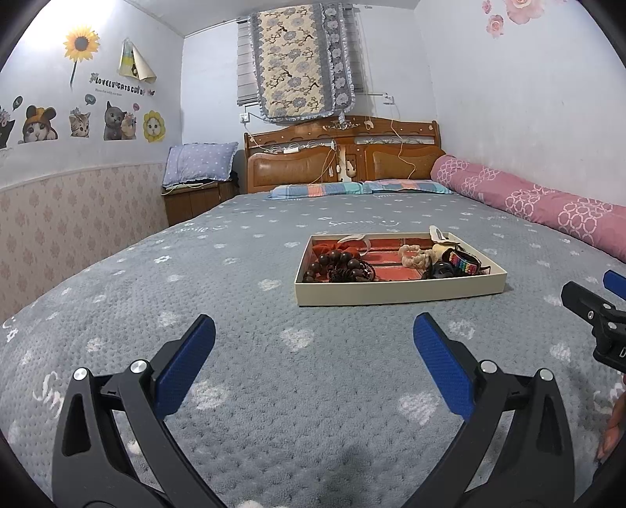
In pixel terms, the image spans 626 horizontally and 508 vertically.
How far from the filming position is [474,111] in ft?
4.070

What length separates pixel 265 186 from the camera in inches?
77.49

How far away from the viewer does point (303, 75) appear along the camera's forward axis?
1.763 metres

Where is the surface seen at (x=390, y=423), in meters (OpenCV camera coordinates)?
(0.060, 0.136, 0.145)

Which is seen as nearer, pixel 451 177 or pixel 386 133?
pixel 451 177

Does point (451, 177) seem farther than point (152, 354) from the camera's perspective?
Yes

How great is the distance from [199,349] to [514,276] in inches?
19.06

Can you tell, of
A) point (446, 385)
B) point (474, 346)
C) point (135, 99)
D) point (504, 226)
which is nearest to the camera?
point (446, 385)

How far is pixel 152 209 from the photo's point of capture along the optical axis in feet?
5.538

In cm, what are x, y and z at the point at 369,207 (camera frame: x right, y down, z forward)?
(25.9, -19.1, 108.7)

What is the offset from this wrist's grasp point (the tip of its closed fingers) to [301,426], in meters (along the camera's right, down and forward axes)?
(-0.008, 0.105, 0.022)

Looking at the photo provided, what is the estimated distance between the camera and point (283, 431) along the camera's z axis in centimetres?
14.8

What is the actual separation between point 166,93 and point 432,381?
2673 millimetres

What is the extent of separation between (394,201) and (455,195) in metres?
0.554

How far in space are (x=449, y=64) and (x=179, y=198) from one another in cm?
258.3

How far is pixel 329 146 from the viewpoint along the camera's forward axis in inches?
76.31

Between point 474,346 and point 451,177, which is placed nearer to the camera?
point 474,346

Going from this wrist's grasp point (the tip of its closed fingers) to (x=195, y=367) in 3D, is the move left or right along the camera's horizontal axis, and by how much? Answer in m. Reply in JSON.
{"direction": "left", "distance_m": 0.049}

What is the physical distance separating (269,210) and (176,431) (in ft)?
3.620

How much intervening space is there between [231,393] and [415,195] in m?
1.480

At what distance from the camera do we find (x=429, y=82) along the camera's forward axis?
5.653 ft

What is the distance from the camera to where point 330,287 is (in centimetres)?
31.3

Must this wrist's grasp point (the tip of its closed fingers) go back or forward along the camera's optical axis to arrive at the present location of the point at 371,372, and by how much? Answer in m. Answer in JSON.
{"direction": "forward", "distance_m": 0.075}

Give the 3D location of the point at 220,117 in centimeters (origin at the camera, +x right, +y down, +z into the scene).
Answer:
(-89.8, -128.0, 198.1)

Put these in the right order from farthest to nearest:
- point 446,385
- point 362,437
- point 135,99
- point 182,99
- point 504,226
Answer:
1. point 182,99
2. point 135,99
3. point 504,226
4. point 362,437
5. point 446,385

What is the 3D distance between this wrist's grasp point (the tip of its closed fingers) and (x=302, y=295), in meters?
0.193

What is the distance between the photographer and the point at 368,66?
1.744 meters
